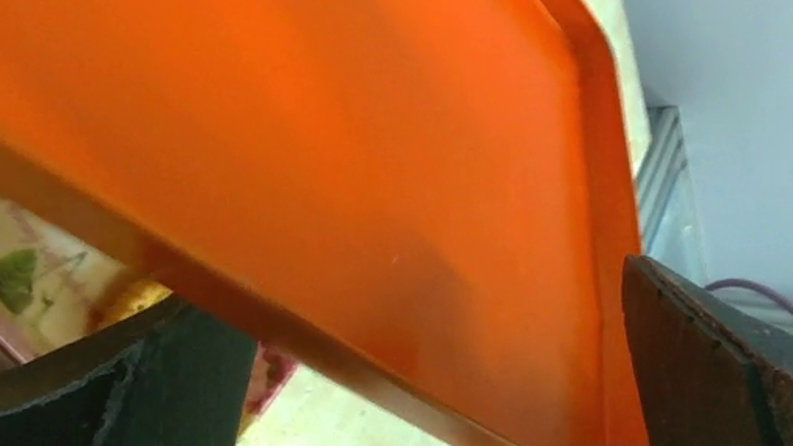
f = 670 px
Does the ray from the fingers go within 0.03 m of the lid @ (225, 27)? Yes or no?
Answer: No
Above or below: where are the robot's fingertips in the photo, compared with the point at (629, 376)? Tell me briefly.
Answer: In the photo, the robot's fingertips are above the point at (629, 376).
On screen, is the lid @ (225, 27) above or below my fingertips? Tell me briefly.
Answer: The lid @ (225, 27) appears above the fingertips in the photo.
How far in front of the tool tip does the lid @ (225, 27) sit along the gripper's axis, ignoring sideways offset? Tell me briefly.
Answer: That'd be 0.030 m.
